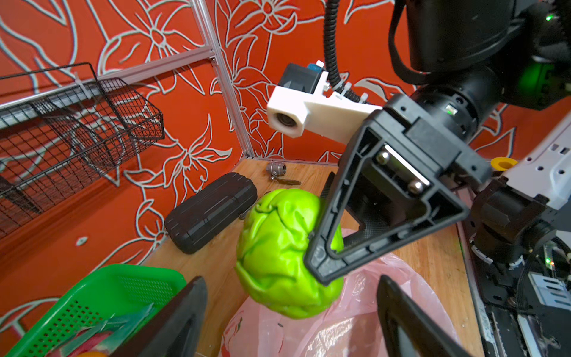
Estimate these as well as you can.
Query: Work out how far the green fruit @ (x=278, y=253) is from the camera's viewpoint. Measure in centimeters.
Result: About 10.0 cm from the camera.
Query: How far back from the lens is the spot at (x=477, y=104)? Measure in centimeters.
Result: Roughly 14.3 cm.
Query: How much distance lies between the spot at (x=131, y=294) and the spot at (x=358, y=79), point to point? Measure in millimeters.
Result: roughly 755 mm
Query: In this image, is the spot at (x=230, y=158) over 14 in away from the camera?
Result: yep
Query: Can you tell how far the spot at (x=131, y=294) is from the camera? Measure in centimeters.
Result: Roughly 42.7 cm from the viewpoint.
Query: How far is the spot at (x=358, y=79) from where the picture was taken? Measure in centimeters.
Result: Roughly 59.3 cm from the viewpoint.
